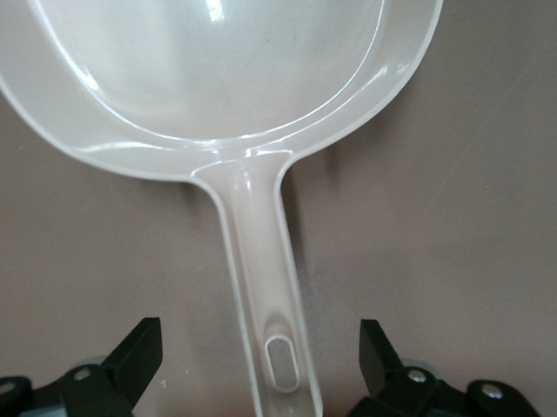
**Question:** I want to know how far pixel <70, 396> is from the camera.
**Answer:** 94mm.

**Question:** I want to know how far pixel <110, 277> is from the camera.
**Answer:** 236mm.

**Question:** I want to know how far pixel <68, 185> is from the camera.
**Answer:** 219mm.

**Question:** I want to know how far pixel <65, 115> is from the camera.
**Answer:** 175mm.

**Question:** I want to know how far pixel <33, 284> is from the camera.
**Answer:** 236mm.

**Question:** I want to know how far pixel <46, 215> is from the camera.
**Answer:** 224mm.

